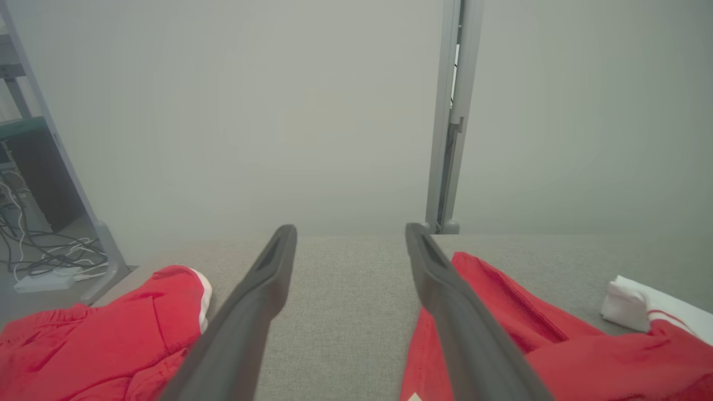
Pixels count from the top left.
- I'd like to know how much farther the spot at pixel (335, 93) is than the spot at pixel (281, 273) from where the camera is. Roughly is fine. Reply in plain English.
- About 0.50 metres.
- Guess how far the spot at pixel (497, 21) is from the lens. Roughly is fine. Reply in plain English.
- That's 0.51 metres.
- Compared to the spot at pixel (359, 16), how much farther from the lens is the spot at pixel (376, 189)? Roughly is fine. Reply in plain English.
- Just about 0.16 metres.
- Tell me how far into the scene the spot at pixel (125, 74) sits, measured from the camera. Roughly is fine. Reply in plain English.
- 0.59 metres, roughly.
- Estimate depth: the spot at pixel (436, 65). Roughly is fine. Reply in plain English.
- The depth is 0.55 metres.
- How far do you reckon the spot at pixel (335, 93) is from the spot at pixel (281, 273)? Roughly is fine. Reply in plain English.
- Roughly 0.55 metres.
